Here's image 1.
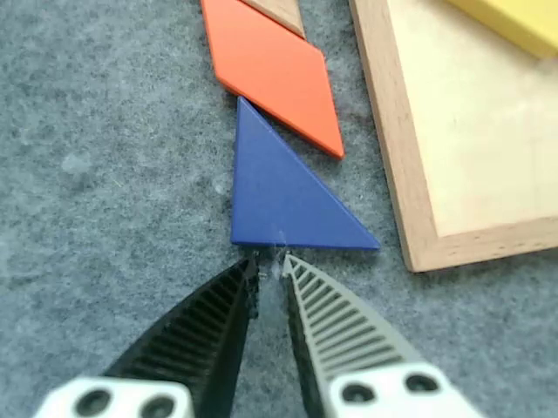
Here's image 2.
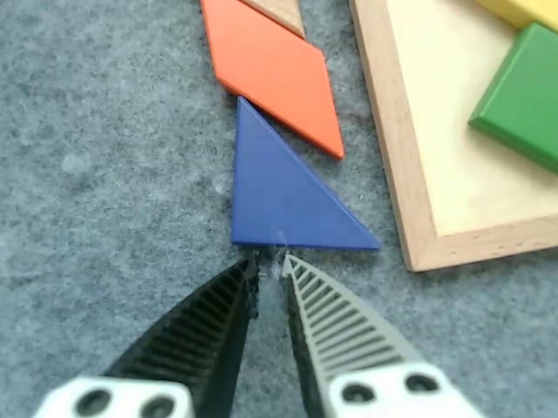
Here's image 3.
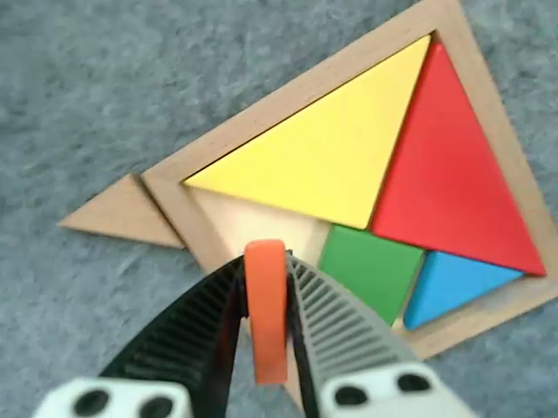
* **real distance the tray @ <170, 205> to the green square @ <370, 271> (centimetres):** 7.9
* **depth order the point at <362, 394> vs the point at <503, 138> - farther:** point at <503, 138>
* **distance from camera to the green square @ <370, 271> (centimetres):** 14.8
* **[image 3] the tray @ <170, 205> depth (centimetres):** 14.8
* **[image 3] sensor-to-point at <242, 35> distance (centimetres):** 13.9
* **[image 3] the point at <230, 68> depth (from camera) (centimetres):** 14.2
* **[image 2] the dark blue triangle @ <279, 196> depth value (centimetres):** 12.3
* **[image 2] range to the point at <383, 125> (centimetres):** 12.3
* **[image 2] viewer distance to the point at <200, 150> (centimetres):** 13.5
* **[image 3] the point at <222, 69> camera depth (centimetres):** 14.2
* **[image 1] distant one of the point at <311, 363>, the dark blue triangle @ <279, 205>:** dark blue triangle @ <279, 205>
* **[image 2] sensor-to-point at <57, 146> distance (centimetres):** 13.8
